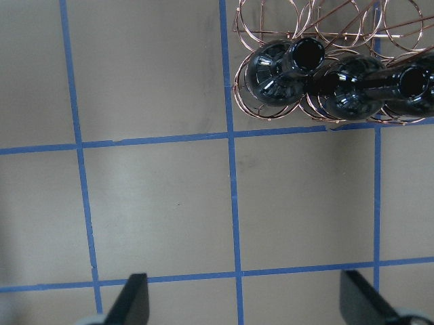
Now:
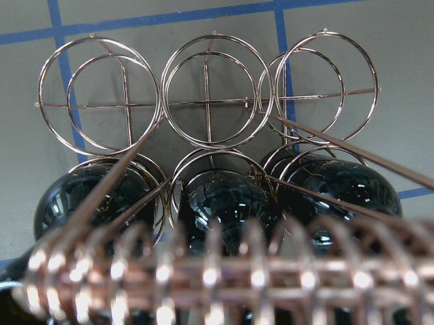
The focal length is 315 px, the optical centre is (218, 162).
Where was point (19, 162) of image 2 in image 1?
[181, 66]
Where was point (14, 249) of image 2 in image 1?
[170, 128]
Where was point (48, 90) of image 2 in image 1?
[207, 16]
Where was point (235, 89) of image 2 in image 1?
[337, 25]
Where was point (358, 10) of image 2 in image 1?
out of view
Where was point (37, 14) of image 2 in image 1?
out of view
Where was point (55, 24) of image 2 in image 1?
out of view
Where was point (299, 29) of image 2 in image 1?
out of view
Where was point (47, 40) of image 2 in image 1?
out of view
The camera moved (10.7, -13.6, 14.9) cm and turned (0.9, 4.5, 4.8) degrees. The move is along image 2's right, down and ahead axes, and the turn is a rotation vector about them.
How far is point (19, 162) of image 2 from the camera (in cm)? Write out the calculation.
Match in image 1: (181, 66)
Lens distortion: small
With the camera's turn undone = (181, 66) rotated by (-0.9, -4.5, -4.8) degrees = (148, 75)
Disparity in x = 148 - 19 = 129 px
Pixels from centre = 148 - 218 = -70 px
Depth = (focal length · move right - pixels from centre · move ahead) / disparity = (315 · 10.7 - (-70) · 14.9) / 129 = (3370.5 - (-1043)) / 129 = 4413.5 / 129 = 34.2 cm
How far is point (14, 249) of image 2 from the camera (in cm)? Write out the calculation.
Match in image 1: (170, 128)
Lens distortion: small
With the camera's turn undone = (170, 128) rotated by (-0.9, -4.5, -4.8) degrees = (142, 138)
Disparity in x = 142 - 14 = 128 px
Pixels from centre = 142 - 218 = -76 px
Depth = (focal length · move right - pixels from centre · move ahead) / disparity = (315 · 10.7 - (-76) · 14.9) / 128 = (3370.5 - (-1132.4)) / 128 = 4502.9 / 128 = 35.2 cm
